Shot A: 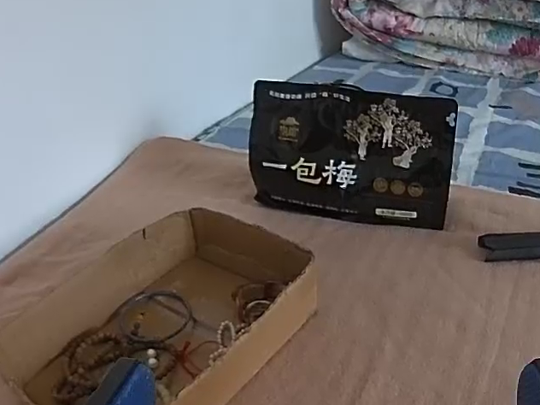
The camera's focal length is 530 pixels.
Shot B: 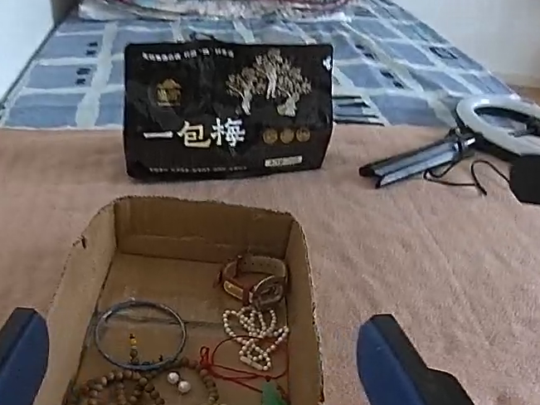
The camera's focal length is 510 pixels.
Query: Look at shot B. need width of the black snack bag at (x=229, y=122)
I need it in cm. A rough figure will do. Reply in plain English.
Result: Probably around 15cm.
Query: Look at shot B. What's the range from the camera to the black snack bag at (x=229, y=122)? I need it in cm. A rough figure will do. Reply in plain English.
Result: The camera is 55cm from the black snack bag at (x=229, y=122).
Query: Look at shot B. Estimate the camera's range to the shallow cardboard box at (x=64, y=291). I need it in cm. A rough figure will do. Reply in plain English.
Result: It's roughly 35cm from the lens.
